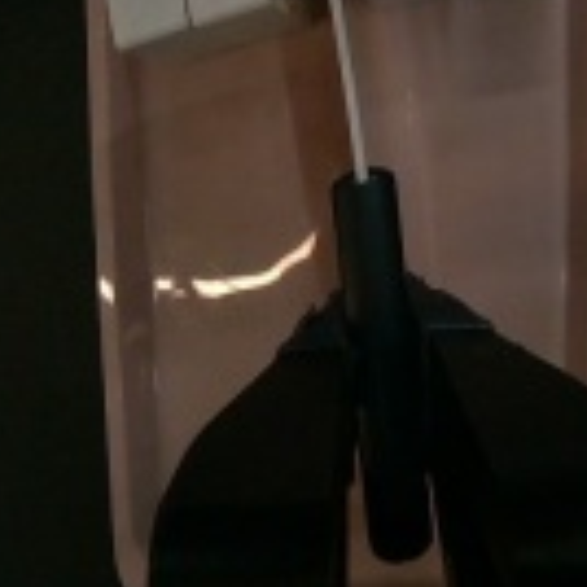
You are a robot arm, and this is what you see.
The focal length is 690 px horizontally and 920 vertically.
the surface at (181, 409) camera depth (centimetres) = 22.7
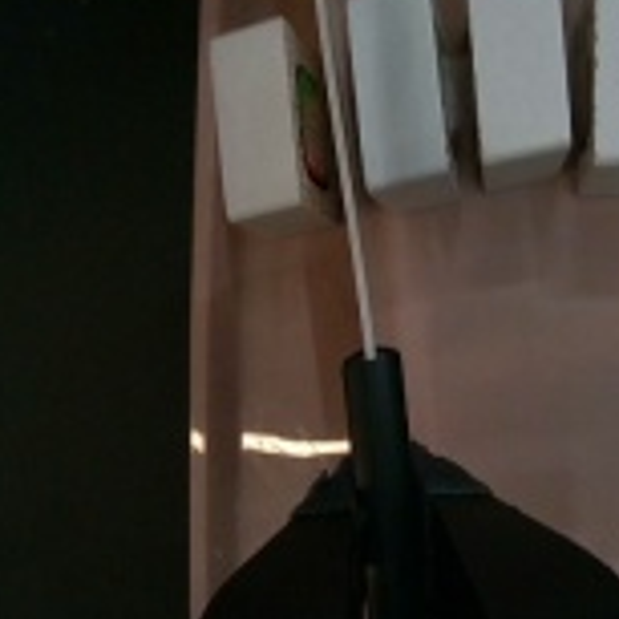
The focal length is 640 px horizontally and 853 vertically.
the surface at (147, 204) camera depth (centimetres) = 23.3
